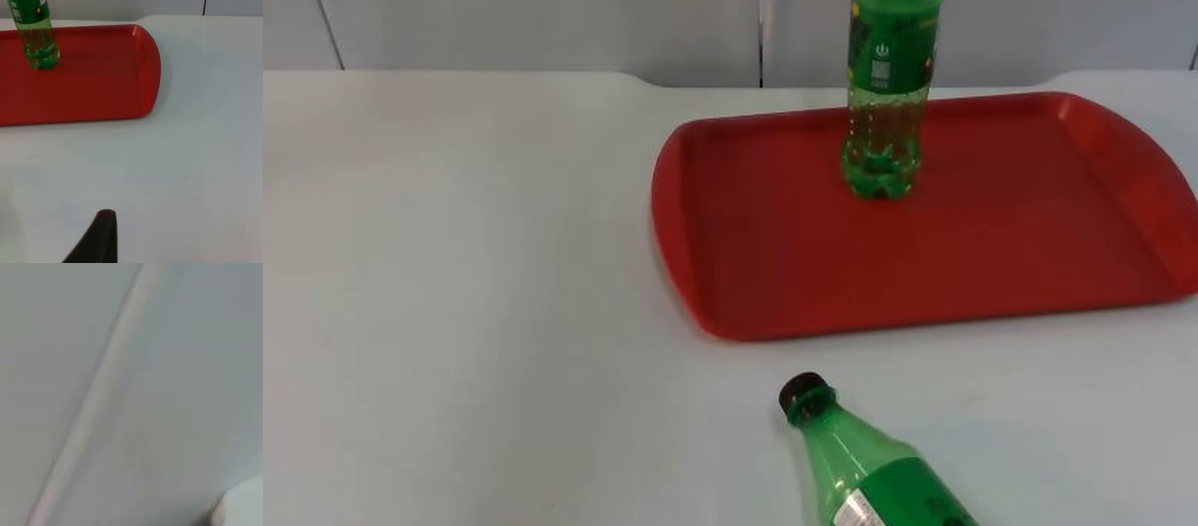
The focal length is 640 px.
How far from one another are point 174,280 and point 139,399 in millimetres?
76

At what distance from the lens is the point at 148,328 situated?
0.307m

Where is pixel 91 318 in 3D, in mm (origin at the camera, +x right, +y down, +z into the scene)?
(-17, -31, 266)

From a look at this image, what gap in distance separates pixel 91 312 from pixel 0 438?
0.213 ft

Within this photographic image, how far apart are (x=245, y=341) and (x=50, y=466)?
16.4cm

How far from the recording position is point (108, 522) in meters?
0.426

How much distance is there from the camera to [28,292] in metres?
0.228

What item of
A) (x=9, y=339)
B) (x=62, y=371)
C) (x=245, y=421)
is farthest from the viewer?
(x=245, y=421)

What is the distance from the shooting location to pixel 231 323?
0.378m

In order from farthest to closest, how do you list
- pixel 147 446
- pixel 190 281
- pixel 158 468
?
pixel 158 468, pixel 147 446, pixel 190 281

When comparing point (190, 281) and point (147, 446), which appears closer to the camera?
point (190, 281)

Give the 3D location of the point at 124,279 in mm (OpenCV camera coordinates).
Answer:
(-3, -47, 267)

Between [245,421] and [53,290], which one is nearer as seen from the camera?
[53,290]

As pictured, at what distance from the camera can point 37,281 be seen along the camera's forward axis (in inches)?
8.99

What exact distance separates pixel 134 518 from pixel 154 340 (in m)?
0.182

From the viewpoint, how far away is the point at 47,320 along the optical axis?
9.65 inches

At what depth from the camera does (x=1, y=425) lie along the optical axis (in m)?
0.265

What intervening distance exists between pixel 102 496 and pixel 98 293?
0.166m

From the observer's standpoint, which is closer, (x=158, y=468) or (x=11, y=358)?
(x=11, y=358)

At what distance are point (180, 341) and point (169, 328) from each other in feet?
0.063

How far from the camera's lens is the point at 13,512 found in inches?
12.54

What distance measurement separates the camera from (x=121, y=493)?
410 mm

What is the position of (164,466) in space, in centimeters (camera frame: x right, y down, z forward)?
(2.3, 5.0, 43.9)
